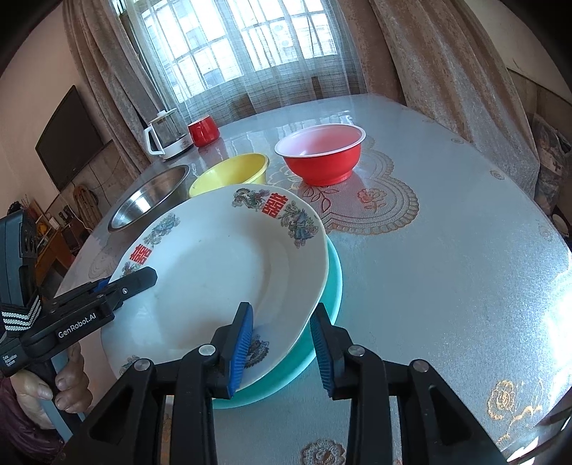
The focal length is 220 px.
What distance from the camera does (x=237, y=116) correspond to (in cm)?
99.5

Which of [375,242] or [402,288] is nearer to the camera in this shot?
[402,288]

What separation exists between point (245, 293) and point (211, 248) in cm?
6.5

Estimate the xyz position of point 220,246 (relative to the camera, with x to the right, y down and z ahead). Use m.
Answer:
(-0.055, -0.003, 0.196)

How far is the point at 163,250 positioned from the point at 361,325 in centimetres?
19.6

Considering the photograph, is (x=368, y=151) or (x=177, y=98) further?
(x=177, y=98)

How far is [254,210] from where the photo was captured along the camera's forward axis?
0.191 meters

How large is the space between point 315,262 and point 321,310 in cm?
3.3

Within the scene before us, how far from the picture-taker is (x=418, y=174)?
23.5 centimetres

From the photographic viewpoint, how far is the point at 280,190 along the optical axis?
180 millimetres

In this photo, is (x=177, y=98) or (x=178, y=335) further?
(x=177, y=98)

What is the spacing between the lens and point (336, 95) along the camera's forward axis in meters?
0.852

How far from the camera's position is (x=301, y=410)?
111 millimetres

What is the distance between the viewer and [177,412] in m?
0.044

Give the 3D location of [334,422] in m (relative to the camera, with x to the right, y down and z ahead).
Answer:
(0.033, 0.104, 0.100)

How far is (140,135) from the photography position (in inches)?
34.82

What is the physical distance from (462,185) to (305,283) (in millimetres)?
248

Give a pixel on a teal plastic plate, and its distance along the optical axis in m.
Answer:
(332,287), 0.152 m

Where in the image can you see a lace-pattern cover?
[447, 268]
